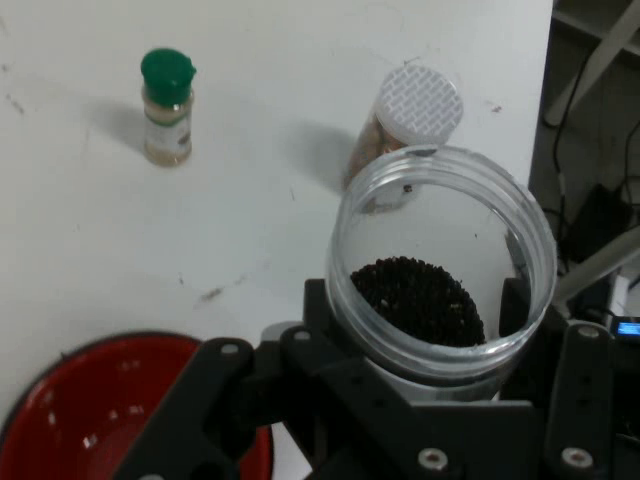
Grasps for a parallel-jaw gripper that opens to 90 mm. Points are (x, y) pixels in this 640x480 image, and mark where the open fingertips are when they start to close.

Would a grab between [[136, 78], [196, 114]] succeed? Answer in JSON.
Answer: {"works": true}

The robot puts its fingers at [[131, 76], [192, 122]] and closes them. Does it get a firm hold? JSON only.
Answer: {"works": true}

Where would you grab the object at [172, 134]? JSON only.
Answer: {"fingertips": [[126, 93], [210, 96]]}

